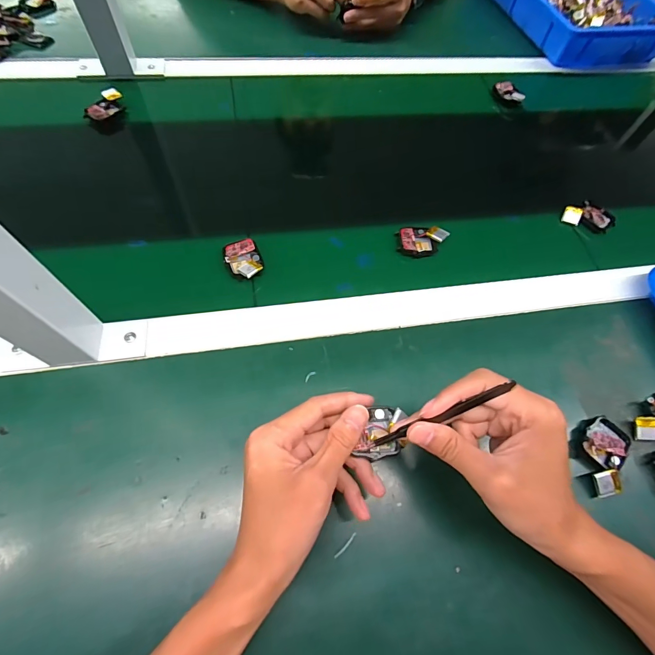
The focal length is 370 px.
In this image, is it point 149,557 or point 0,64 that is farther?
point 0,64

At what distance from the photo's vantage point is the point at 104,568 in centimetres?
28.8

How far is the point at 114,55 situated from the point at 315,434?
570 millimetres

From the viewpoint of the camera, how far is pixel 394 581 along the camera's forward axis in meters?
0.293

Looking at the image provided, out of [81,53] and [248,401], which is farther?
[81,53]

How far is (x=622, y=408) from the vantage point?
1.215 ft

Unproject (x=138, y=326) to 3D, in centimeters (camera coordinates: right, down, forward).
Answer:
(-18.2, -0.2, 36.4)

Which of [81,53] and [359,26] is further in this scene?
[359,26]

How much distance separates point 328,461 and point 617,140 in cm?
272.2

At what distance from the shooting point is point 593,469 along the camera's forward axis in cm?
33.9

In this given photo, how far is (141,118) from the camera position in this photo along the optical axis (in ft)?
1.899

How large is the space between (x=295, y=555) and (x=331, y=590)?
0.076 metres

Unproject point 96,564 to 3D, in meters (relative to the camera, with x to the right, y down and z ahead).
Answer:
(-0.169, 0.172, 0.288)

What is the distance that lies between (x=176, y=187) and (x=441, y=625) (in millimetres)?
767

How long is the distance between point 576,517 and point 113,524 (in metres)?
0.329

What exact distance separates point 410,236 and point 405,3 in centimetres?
46.1

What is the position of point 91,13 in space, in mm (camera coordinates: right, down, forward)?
(-294, -394, 447)

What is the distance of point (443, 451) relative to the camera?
0.260 m

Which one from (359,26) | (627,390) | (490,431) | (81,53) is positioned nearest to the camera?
(490,431)

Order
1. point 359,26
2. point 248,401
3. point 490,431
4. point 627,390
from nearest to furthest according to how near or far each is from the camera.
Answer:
point 490,431 < point 248,401 < point 627,390 < point 359,26

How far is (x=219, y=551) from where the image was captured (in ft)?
0.963

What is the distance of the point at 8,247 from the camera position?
23.8 cm

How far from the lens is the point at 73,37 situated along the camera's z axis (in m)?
0.548
